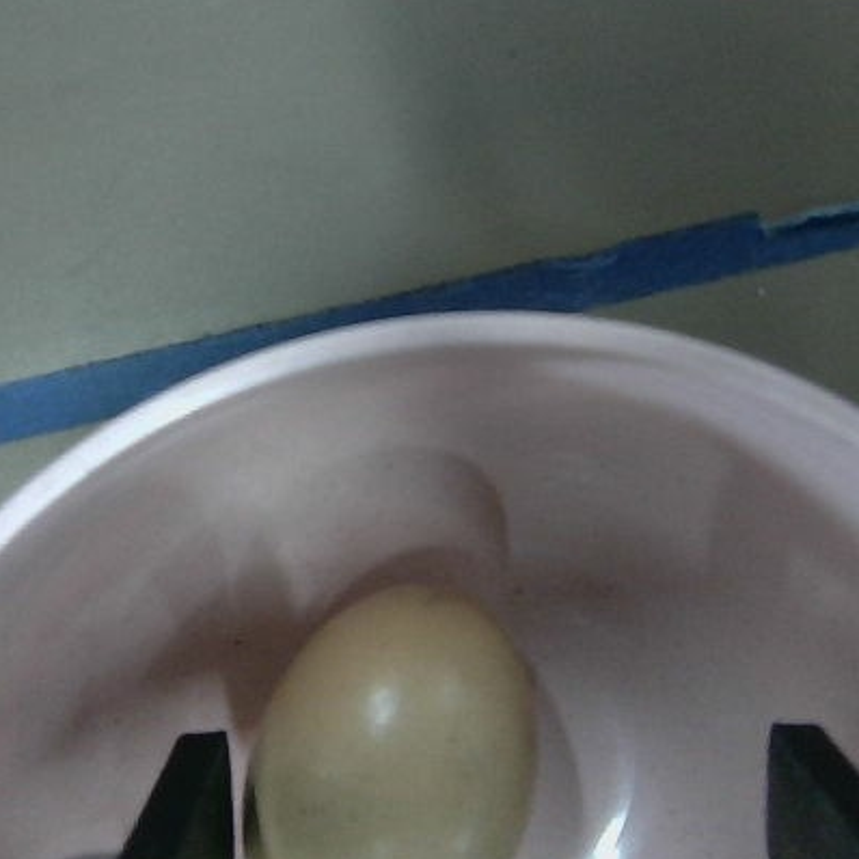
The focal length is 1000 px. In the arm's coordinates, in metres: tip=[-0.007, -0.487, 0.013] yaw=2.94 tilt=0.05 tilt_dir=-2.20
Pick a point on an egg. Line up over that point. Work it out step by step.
Egg: pixel (389, 747)
Where the gripper would land: (493, 765)
Offset right in the picture ≈ -0.016 m
Offset up in the picture ≈ 0.011 m
Picture right, in the arm's axes = (cos(yaw), sin(yaw)) = (cos(2.94), sin(2.94)) = (-0.980, 0.200)
Picture up, in the arm's axes = (-sin(yaw), cos(yaw)) = (-0.200, -0.980)
Move = offset right * picture right + offset up * picture up = -0.016 * (-0.980, 0.200) + 0.011 * (-0.200, -0.980) = (0.013, -0.014) m
Goal = tip + move = (-0.007, -0.487) + (0.013, -0.014) = (0.006, -0.501) m
Distance to move = sqrt(0.013^2 + (-0.014)^2) = 0.019 m
Lined up to begin with (within 0.02 m)? 0.019 < 0.02, so yes
